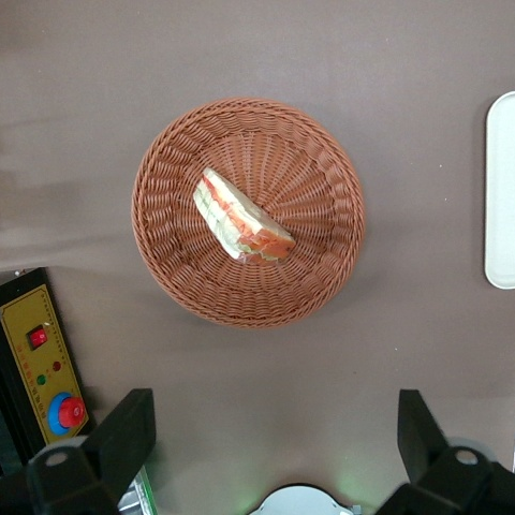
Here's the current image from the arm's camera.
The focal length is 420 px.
* **range to the sandwich from gripper tips:** 0.33 meters
* **the basket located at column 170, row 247 horizontal side vs hand:** left
* **forward distance from the jaw tips along the gripper's pointing direction to the basket:** 0.41 meters
